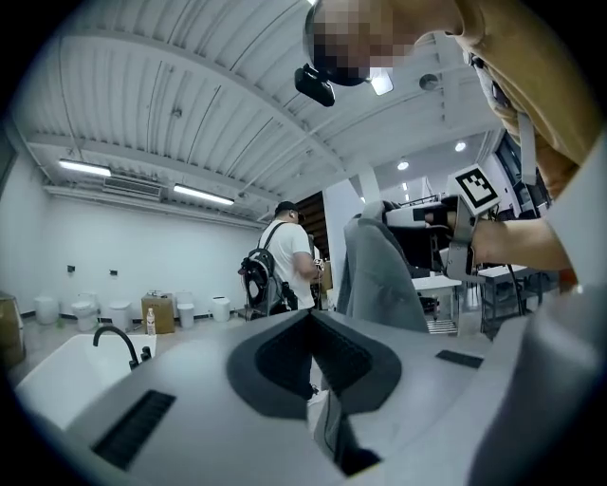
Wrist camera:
distance camera the spot at pixel (292, 165)
(a) 463 centimeters
(b) 237 centimeters
(b) 237 centimeters
How far from the spot at pixel (265, 131) is the spot at pixel (292, 165)?
(a) 83 centimeters
(b) 53 centimeters
(a) 83 centimeters
how far behind the spot at pixel (265, 131), depth-wise, is the spot at pixel (179, 237)?
(a) 160 centimeters
(b) 113 centimeters
(b) 113 centimeters
Which object lies further away from the lens, the spot at pixel (317, 216) or the spot at pixel (296, 246)?
(a) the spot at pixel (317, 216)
(b) the spot at pixel (296, 246)
(a) the spot at pixel (317, 216)
Is it the case that the spot at pixel (372, 149) lies farther from the camera than the spot at pixel (265, 183)?
(a) No
(b) Yes
(a) No
